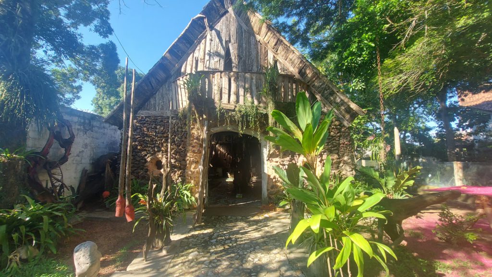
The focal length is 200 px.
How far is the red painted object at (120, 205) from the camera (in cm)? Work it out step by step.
Endpoints: (121, 194), (119, 217)
Actual size ≈ 29.4 cm
Size in pixels = √((121 − 119)² + (217 − 194)²) = 23 px
Distance from the camera = focal length × actual size ÷ size in pixels = 200 × 29.4 ÷ 23 = 255.7 cm
